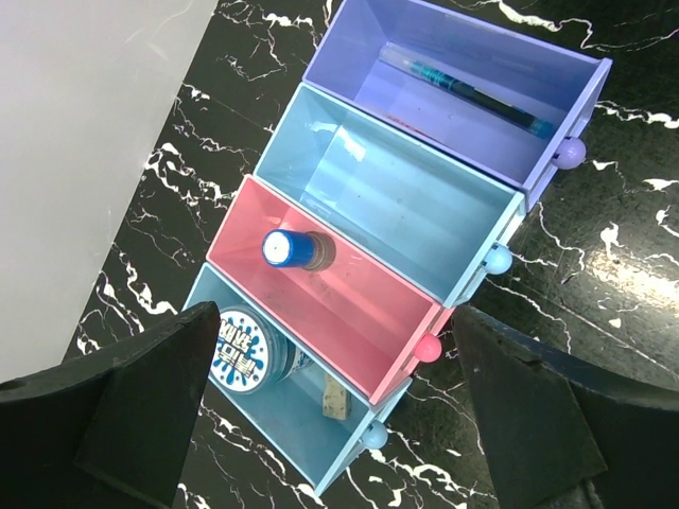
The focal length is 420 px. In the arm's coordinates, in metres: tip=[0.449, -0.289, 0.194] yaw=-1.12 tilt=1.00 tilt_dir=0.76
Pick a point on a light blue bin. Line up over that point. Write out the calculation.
Light blue bin: at (428, 214)
Spot straight below the gripper: (440, 299)
Offset right in the image ≈ -0.007 m
Offset up in the image ≈ 0.063 m
Image right, in the arm's axes = (cos(yaw), sin(yaw)) = (cos(-1.12), sin(-1.12)) = (0.436, -0.900)
Image up, in the arm's axes = (-sin(yaw), cos(yaw)) = (0.900, 0.436)
Move = offset right × image right + offset up × image up = -0.007 × (0.436, -0.900) + 0.063 × (0.900, 0.436) = (0.054, 0.034) m
New position = tip + move = (0.449, -0.289) + (0.054, 0.034) = (0.503, -0.255) m
Length of the move = √(0.054² + 0.034²) = 0.064 m
Lined up to begin with (within 0.02 m)? 0.064 ≥ 0.02, so no
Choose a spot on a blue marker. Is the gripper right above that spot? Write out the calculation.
Blue marker: at (395, 55)
Spot straight below the gripper: (440, 299)
Offset right in the image ≈ -0.030 m
Offset up in the image ≈ 0.189 m
Image right, in the arm's axes = (cos(yaw), sin(yaw)) = (cos(-1.12), sin(-1.12)) = (0.436, -0.900)
Image up, in the arm's axes = (-sin(yaw), cos(yaw)) = (0.900, 0.436)
Move = offset right × image right + offset up × image up = -0.030 × (0.436, -0.900) + 0.189 × (0.900, 0.436) = (0.157, 0.109) m
New position = tip + move = (0.449, -0.289) + (0.157, 0.109) = (0.606, -0.180) m
Length of the move = √(0.157² + 0.109²) = 0.191 m
Lined up (within 0.02 m)? 0.191 ≥ 0.02, so no
